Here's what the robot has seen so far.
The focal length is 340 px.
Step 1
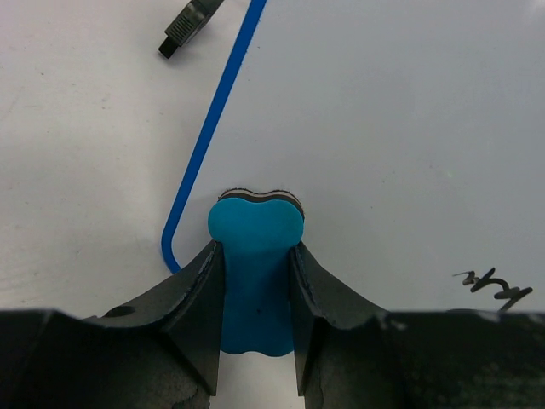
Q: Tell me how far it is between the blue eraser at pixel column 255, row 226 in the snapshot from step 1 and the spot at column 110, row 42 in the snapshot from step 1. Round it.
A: Around 16 centimeters, point to point.
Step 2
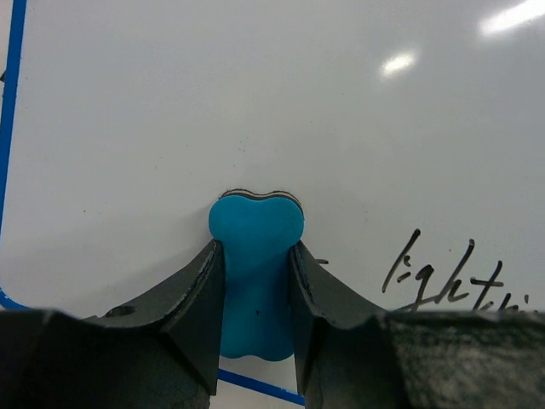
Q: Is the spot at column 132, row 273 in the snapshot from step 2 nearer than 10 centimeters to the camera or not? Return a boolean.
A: False
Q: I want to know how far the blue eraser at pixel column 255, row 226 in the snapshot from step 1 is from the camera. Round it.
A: Around 13 centimeters.
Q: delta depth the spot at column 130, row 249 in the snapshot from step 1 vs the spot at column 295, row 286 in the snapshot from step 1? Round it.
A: My estimate is 7 centimeters.
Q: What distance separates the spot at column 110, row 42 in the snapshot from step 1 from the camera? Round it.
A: Somewhere near 20 centimeters.
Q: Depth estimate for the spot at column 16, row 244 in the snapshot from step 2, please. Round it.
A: Somewhere near 17 centimeters.
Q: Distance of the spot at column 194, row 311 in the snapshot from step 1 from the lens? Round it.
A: Roughly 7 centimeters from the viewpoint.
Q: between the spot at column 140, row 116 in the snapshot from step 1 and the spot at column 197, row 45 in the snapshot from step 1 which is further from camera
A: The spot at column 197, row 45 in the snapshot from step 1 is the farther one.
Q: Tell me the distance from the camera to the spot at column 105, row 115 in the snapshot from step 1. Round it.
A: It's roughly 18 centimeters from the lens.
